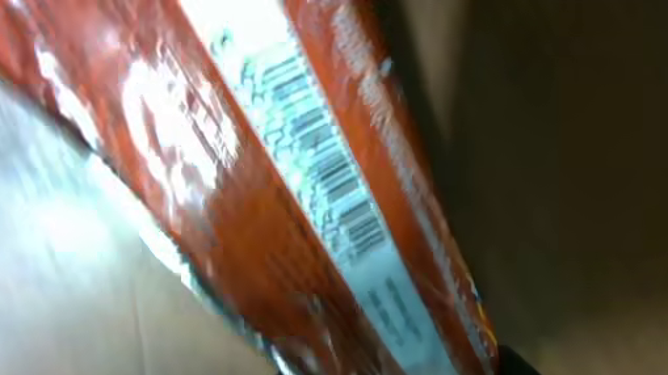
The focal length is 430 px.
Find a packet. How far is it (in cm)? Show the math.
Position in the image: (299, 236)
Opposite edges: (185, 282), (398, 89)
Size in the image = √((398 - 185)² + (282 - 89)²) = 287 px
Actual size ≈ 4.5 cm
Distance from the camera = focal length · actual size / size in the image = 430 · 4.5 / 287 = 6.7 cm
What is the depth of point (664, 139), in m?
0.090
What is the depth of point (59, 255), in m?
0.079
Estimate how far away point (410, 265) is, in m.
0.072
